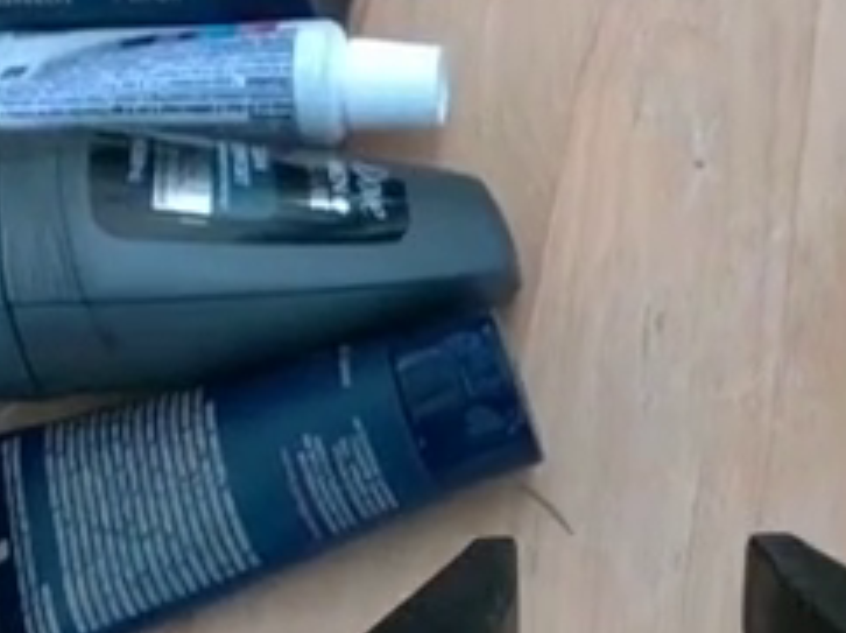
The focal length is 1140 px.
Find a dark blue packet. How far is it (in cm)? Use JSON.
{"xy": [169, 498], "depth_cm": 18.4}
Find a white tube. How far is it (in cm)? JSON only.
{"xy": [277, 82], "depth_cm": 20.7}
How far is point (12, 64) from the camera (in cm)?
22.2
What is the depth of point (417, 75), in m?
0.212
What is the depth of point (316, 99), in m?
0.209
